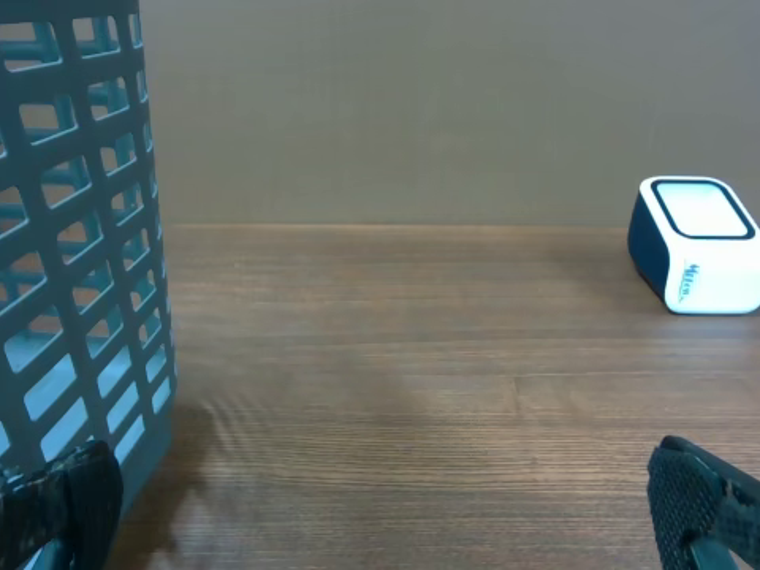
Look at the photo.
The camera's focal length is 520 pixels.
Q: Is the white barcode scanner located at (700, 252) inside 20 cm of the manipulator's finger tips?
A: no
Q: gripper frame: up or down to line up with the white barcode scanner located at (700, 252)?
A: down
